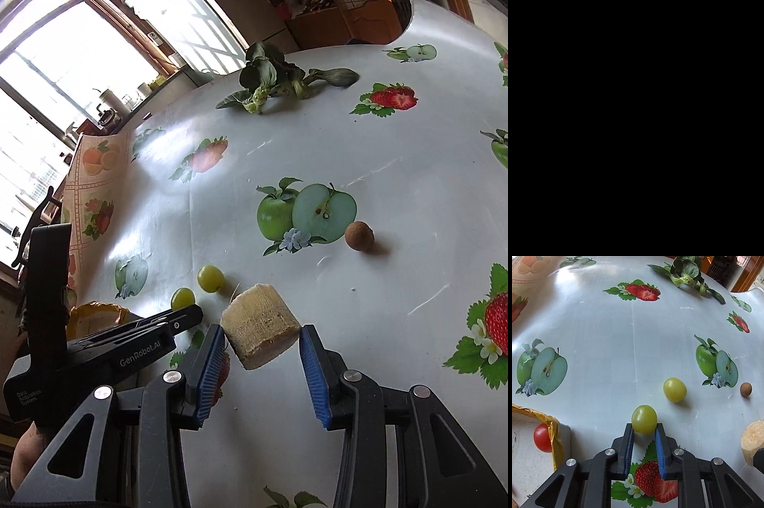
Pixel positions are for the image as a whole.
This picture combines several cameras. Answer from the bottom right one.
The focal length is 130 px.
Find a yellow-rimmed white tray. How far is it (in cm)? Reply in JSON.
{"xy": [554, 436], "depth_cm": 8.0}
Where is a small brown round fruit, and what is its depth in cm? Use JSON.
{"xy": [745, 389], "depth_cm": 15.2}
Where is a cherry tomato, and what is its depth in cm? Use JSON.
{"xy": [542, 437], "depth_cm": 8.2}
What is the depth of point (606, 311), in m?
0.14
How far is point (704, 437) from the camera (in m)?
0.14
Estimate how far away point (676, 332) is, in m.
0.16
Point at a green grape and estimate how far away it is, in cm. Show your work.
Location: (644, 419)
Endpoints: (644, 404), (644, 434)
Apparent size = 434 - 404 = 30 px
Physical size ≈ 2.7 cm
Distance = focal length * physical size / apparent size = 130 * 2.7 / 30 = 11.7 cm
